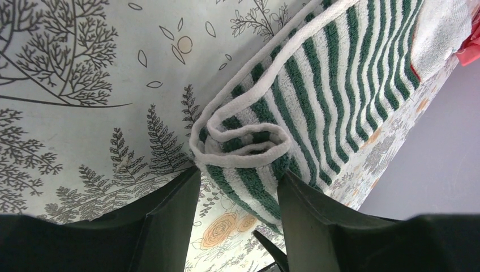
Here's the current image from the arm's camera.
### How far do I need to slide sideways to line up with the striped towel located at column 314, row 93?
5.2 centimetres to the right

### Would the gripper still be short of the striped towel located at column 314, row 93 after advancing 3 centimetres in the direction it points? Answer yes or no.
yes

